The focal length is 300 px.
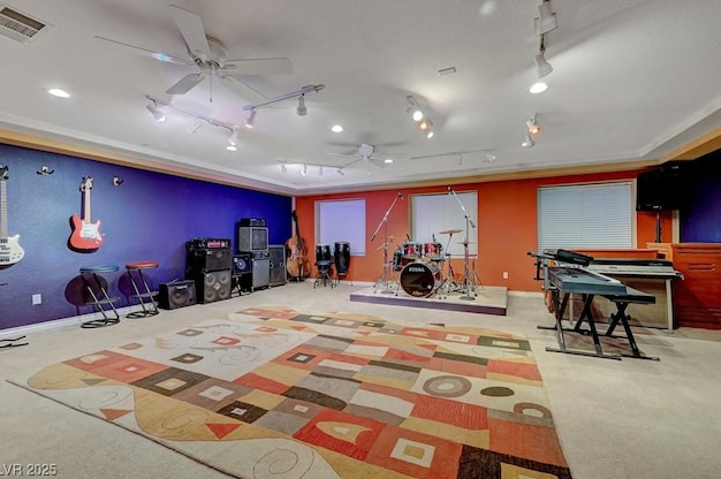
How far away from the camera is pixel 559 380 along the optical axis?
2403 mm

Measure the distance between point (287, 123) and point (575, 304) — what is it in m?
4.50

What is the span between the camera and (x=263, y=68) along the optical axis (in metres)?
2.16

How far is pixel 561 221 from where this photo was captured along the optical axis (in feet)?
18.9

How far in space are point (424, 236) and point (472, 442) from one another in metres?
5.44

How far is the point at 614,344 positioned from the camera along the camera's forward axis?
3.20 metres

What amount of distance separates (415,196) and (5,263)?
667 cm

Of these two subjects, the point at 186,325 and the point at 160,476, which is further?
the point at 186,325

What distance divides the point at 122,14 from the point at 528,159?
17.9 ft

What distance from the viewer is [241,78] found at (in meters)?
2.54

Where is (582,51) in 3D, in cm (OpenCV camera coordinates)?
(160, -136, 216)

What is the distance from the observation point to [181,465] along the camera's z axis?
5.00ft

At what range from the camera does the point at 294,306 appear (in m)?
5.12

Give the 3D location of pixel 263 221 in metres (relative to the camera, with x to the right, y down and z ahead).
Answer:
(-2.29, -0.42, 7.05)

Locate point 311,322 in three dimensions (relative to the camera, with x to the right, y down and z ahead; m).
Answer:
(-0.67, 1.15, 4.12)

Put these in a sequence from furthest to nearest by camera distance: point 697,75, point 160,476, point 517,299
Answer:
point 517,299
point 697,75
point 160,476

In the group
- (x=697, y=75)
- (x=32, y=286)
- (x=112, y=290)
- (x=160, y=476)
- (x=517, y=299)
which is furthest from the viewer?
(x=517, y=299)

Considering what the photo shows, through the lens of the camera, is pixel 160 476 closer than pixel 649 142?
Yes

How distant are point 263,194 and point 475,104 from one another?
584 cm

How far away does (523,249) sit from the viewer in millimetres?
5953

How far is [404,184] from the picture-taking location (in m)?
6.82

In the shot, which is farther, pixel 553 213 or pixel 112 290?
pixel 553 213

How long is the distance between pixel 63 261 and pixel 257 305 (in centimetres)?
271
